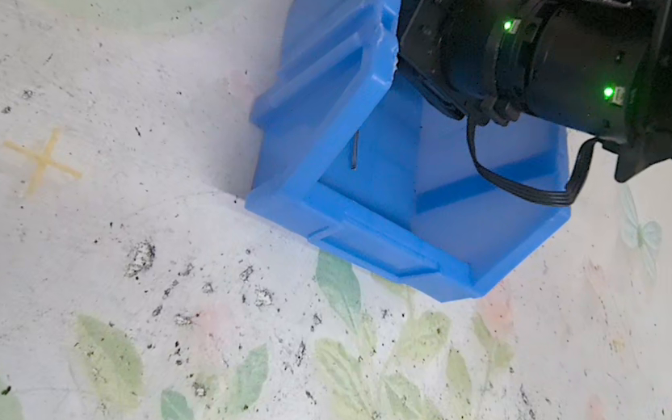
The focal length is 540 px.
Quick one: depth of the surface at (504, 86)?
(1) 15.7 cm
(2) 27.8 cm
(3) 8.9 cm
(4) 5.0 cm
(2)
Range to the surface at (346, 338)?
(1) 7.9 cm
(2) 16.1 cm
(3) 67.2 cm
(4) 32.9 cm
(4)
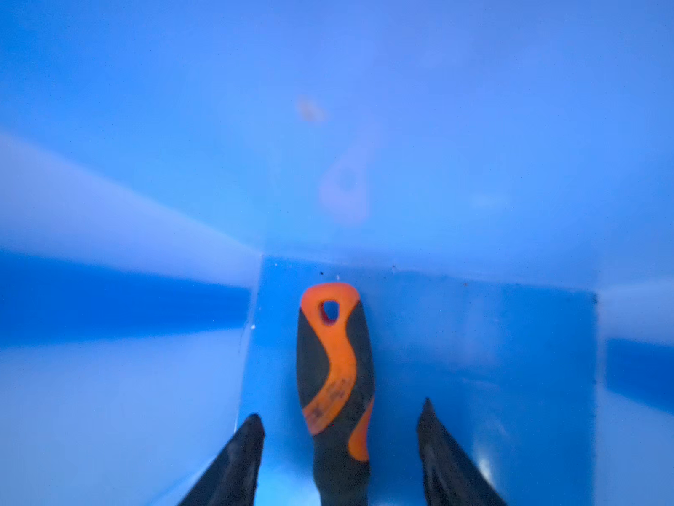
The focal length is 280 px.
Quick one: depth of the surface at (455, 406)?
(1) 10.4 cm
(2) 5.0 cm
(1)
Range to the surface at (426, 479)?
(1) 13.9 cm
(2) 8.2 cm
(2)
